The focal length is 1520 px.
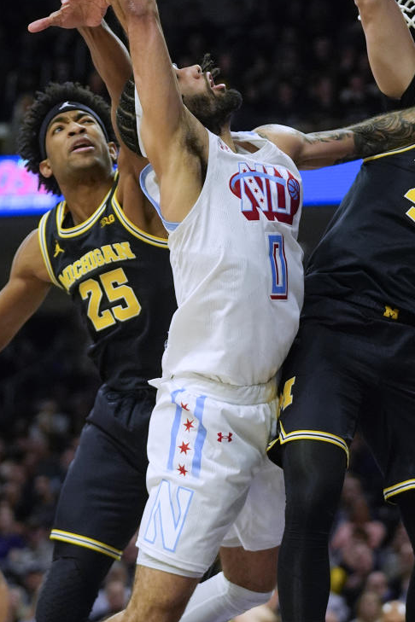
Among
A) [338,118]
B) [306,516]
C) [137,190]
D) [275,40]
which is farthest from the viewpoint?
[275,40]

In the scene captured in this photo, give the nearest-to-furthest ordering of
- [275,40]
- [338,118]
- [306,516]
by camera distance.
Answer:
[306,516] → [338,118] → [275,40]

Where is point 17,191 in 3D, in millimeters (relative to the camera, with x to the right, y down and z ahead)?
(-2254, -1419, 18007)

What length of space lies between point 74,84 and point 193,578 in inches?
96.2

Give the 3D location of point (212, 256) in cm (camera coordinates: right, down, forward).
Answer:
(2, -19, 516)

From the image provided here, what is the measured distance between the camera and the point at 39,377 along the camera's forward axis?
21.7 m

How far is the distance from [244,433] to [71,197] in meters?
1.49

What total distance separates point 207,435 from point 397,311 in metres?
0.78

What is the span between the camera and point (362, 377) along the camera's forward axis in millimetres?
5142

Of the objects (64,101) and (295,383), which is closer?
(295,383)

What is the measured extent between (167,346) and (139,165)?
835 millimetres

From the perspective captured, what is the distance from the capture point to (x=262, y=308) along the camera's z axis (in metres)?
5.15

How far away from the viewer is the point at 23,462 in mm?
18948

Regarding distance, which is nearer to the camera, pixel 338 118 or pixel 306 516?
pixel 306 516

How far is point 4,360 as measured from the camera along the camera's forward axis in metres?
23.1

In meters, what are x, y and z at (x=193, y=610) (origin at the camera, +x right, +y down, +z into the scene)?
(-0.05, 1.14, 5.77)

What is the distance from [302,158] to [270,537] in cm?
141

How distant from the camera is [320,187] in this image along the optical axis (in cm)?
1663

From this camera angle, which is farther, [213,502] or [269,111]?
[269,111]

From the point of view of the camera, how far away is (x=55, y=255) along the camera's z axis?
20.0ft

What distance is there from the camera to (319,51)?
19.6 metres

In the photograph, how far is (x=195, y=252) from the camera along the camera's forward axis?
5194 mm

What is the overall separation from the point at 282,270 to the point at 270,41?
629 inches
